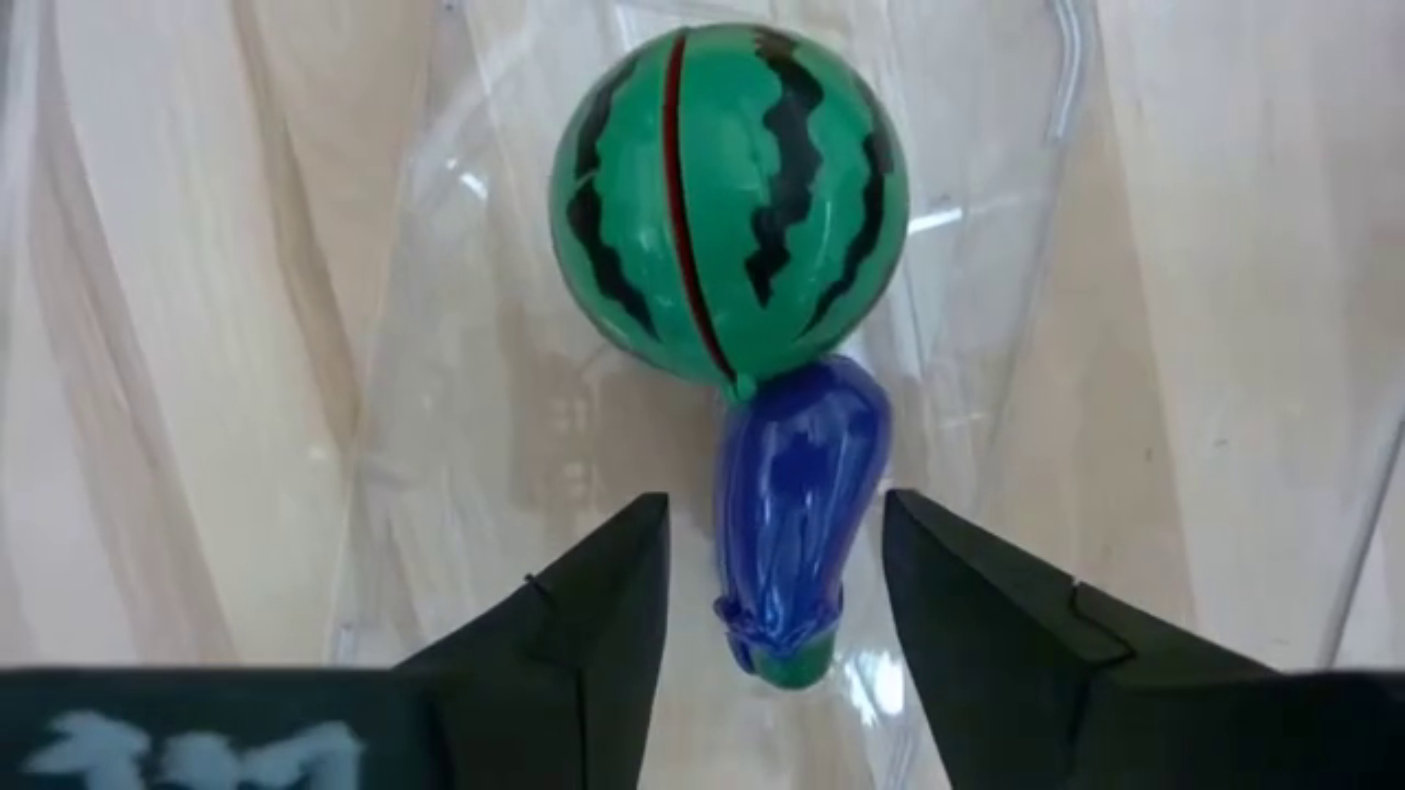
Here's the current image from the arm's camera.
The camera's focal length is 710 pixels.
How much jaw opening does the round green toy watermelon require?
1. 3 cm 2. 6 cm 3. 11 cm
2
